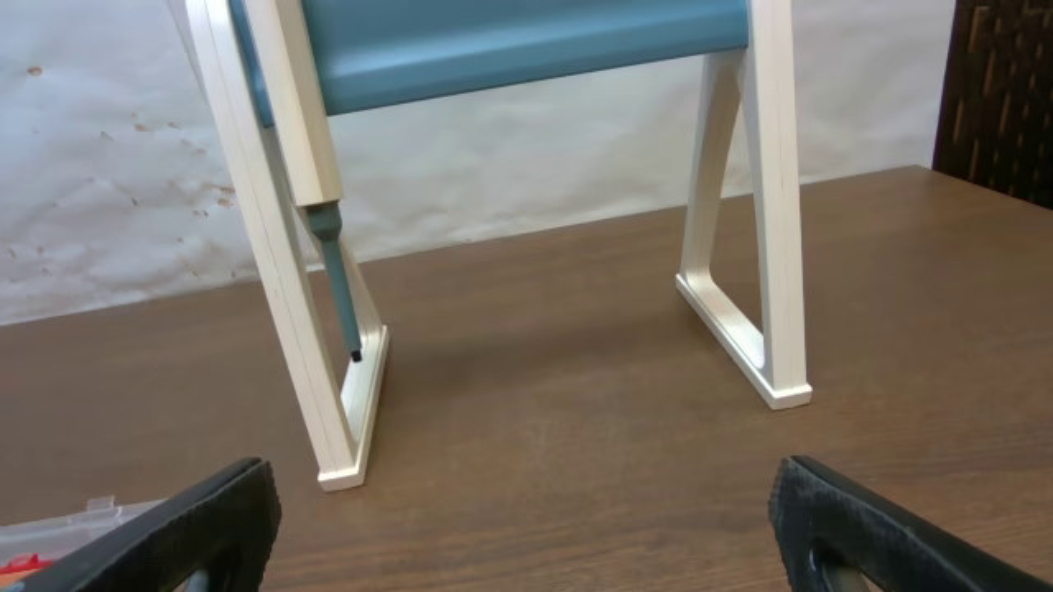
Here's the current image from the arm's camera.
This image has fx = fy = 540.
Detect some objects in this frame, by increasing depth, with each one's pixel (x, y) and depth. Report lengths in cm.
1. clear plastic box: [48, 538]; 32.8 cm
2. dark brown woven panel: [996, 130]; 67.2 cm

